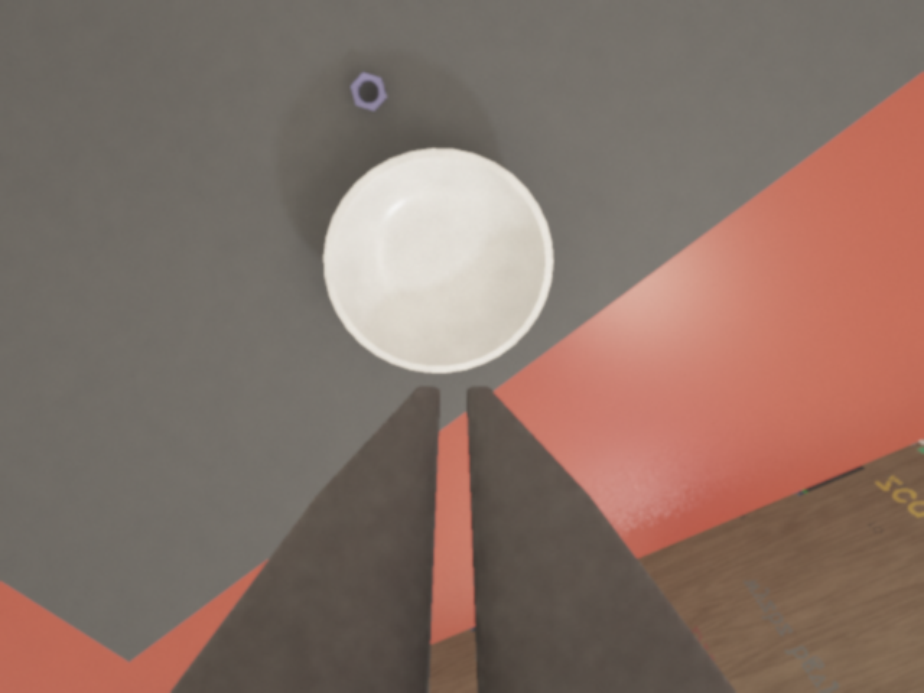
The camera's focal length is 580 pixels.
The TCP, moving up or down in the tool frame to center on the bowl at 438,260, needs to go 0.6 cm up.
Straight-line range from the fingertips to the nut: 15.1 cm.
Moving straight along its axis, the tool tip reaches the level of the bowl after 12.9 cm.
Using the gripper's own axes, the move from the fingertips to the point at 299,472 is 8.4 cm to the left, 11.0 cm down and 13.0 cm forward.
